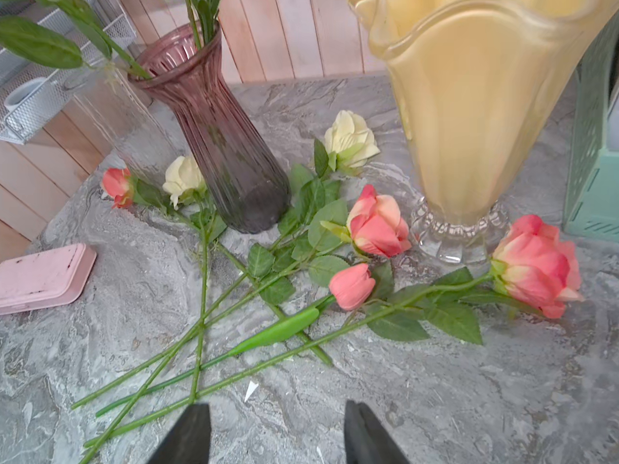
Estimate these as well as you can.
Q: Turn the image a quarter turn anticlockwise: which of the purple vase or the marble is then nearer the right-hand edge?
A: The marble.
Q: Of the two sideways gaps around the large rose at [536, 270], is the gap to the left border the larger one?
A: Yes.
Q: To keep the purple vase from colliding with the large rose at [536, 270], which sideways direction in the image should it not be moved, right or left?
A: Right.
Q: Splitting the image with a vertical line between the purple vase and the marble, is the purple vase in the right or left part?
A: Left.
Q: Sorting items by how far they are from the camera, farthest first, does the marble come after the purple vase?
A: Yes.
Q: Calling sorted(objects, key=lambda o: o.y) on pixel coordinates with y pointing down, which is last, the large rose at [536, 270] or the marble?
A: The marble.
